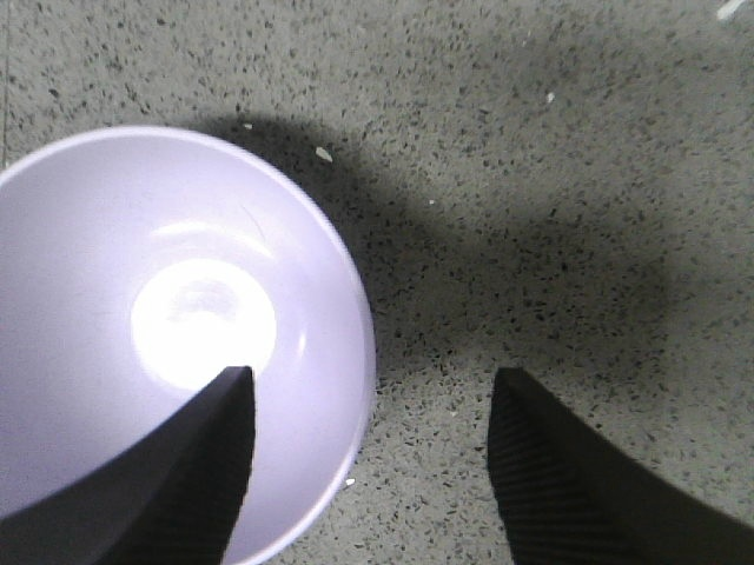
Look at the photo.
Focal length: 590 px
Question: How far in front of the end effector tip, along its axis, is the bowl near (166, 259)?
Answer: For the fingertips to be even with the bowl near (166, 259), the arm must advance 10.3 centimetres.

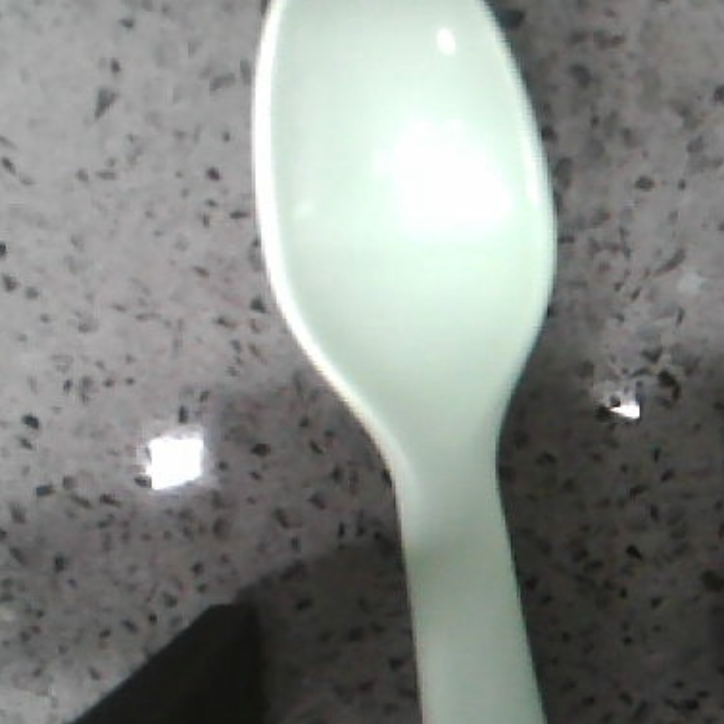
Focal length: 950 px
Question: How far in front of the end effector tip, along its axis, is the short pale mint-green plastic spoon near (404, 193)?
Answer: For the fingertips to be even with the short pale mint-green plastic spoon near (404, 193), the arm must advance 1.1 centimetres.

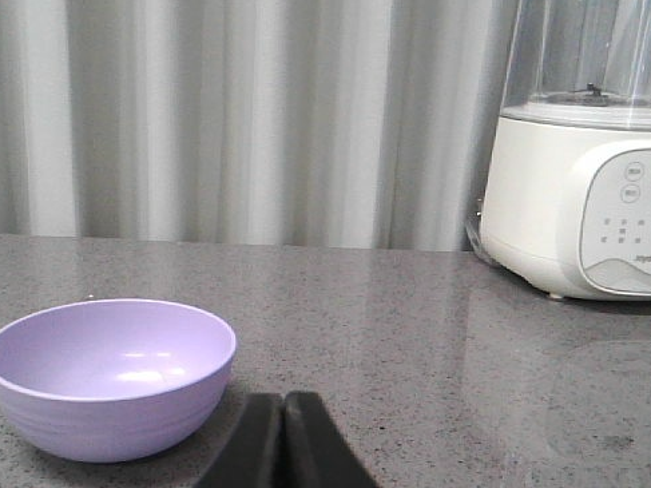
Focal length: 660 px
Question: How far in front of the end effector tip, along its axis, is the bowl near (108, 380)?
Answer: For the fingertips to be even with the bowl near (108, 380), the arm must advance 26.4 centimetres.

